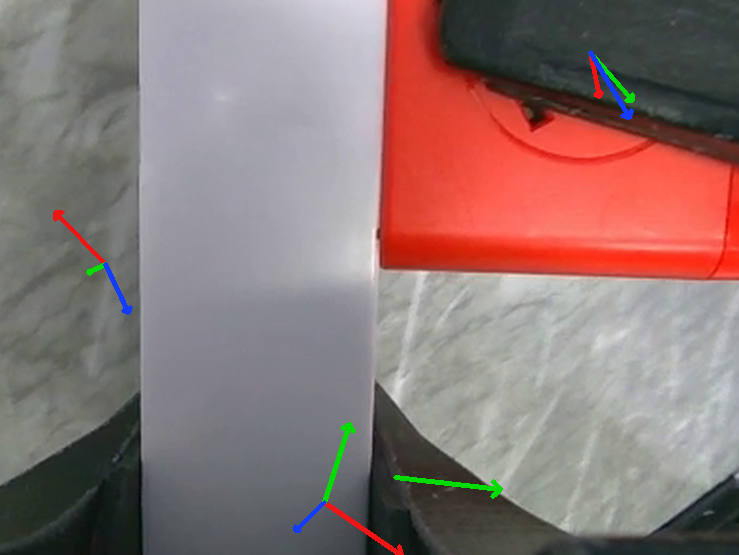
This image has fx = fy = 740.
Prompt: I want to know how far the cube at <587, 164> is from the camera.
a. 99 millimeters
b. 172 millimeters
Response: a

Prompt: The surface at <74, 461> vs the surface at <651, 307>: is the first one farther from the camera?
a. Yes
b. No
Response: b

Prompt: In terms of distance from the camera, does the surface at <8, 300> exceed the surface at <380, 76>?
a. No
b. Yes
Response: b

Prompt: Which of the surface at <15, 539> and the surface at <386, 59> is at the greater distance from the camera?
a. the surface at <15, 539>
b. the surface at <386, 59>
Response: b

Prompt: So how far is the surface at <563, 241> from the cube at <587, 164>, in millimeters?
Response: 10 millimeters

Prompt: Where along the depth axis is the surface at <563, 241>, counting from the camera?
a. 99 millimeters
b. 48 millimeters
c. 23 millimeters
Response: a

